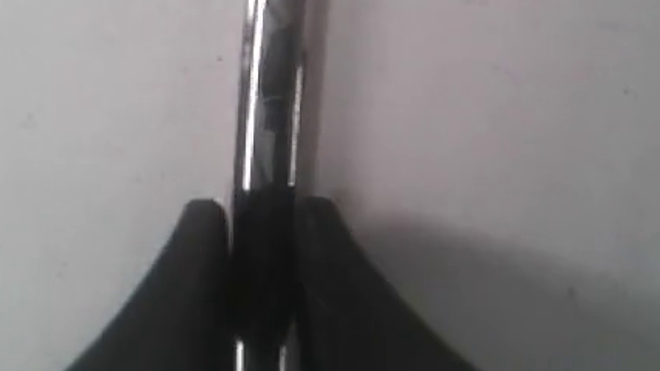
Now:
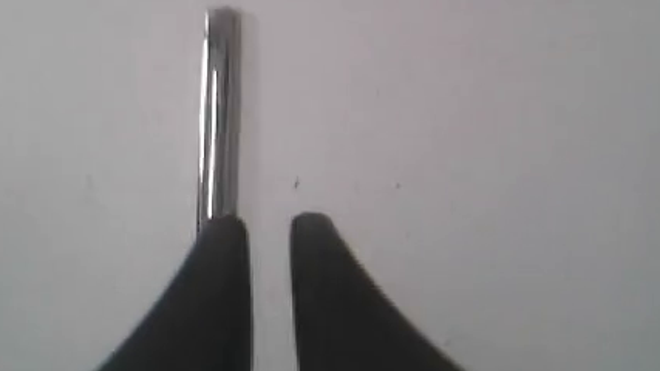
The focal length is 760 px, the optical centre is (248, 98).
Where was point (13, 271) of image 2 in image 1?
out of view
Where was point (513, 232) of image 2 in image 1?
out of view
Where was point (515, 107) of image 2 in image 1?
out of view
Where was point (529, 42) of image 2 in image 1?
out of view
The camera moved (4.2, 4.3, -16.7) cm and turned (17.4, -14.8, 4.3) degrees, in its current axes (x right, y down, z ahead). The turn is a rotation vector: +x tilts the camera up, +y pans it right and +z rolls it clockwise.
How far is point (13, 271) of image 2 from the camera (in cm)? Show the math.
Match in image 1: out of view, so can't triangulate
Depth by eye ~ 29.3 cm
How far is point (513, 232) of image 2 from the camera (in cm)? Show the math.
Match in image 1: out of view, so can't triangulate
Depth by eye ~ 23.1 cm
